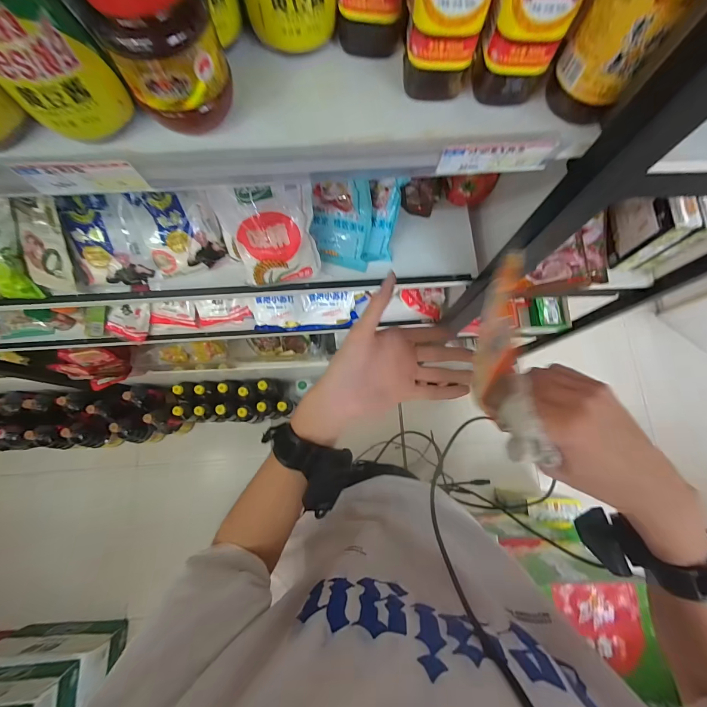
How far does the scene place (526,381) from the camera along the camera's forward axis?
0.265m

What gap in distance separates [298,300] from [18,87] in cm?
54.8

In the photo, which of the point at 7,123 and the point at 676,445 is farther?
the point at 676,445

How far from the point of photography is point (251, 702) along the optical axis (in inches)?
8.04

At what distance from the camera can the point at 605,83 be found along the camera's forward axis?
0.285 metres

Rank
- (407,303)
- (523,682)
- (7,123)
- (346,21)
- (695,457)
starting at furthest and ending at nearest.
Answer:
1. (695,457)
2. (407,303)
3. (346,21)
4. (7,123)
5. (523,682)

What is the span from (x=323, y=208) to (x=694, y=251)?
61.7 centimetres

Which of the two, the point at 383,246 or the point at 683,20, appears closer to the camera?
the point at 683,20

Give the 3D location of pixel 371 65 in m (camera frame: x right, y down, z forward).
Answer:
(0.018, -0.299, 0.351)

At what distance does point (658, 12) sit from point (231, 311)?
765 mm

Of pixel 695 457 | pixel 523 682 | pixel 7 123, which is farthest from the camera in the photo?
pixel 695 457

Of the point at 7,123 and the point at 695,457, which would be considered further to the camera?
the point at 695,457

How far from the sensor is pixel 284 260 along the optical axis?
20.87 inches

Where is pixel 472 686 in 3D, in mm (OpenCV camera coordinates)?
(80, 223, 225)

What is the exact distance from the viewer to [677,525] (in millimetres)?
260

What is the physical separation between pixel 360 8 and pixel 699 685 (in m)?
0.669

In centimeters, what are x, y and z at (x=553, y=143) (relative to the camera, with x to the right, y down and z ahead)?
(18.4, -19.3, 31.0)

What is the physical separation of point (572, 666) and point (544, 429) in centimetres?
23.0

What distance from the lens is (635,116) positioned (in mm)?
278

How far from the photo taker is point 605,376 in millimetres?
1685

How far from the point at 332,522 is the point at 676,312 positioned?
207.7 cm

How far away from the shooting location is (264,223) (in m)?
0.494

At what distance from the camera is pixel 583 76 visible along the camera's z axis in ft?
0.941
